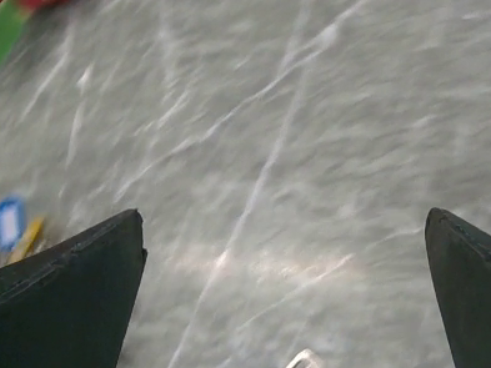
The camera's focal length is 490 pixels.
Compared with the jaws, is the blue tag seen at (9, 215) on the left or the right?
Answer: left
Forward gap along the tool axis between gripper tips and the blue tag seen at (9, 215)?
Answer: 6.0 inches
